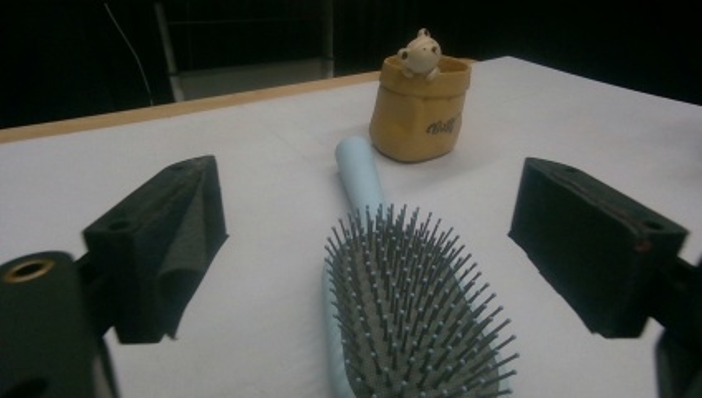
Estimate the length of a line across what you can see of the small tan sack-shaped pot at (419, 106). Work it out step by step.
Actual size ~ 7.5 cm
Opposite edges: (376, 100), (461, 116)
Size in pixels = sqrt((461 - 376)**2 + (116 - 100)**2) = 86 px
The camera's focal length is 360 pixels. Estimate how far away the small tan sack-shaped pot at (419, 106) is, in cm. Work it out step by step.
Distance = focal length * actual size / size in pixels = 360 * 7.5 / 86 = 31.4 cm
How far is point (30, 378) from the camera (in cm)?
4.2
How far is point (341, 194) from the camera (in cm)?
27.5
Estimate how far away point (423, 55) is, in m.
0.263
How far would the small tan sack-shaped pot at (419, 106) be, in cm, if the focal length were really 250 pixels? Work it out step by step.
Distance = focal length * actual size / size in pixels = 250 * 7.5 / 86 = 21.8 cm
